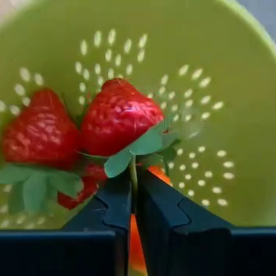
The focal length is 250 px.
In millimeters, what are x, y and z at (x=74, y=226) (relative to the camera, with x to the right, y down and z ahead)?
(-15, 21, 59)

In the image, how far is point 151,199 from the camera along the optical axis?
2.94 inches

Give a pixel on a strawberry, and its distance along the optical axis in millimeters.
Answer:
(118, 115), 105 millimeters

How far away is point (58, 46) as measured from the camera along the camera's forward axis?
9.4cm

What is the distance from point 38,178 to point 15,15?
0.055 metres

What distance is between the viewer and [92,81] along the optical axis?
4.92 inches

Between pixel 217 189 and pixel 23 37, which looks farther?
pixel 217 189

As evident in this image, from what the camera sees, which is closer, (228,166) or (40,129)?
(40,129)

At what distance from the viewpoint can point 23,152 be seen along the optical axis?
0.091 metres

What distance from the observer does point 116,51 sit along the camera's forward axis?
0.385ft

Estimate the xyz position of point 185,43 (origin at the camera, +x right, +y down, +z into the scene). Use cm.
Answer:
(2.1, -4.3, 11.5)

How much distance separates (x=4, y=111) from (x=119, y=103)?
46 mm

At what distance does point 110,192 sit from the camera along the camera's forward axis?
7.8 centimetres

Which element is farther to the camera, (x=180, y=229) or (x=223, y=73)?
(x=223, y=73)

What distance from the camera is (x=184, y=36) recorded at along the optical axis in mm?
111

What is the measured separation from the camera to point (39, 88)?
0.105m

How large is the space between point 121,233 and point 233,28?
9.1 centimetres

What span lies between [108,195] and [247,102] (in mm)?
89
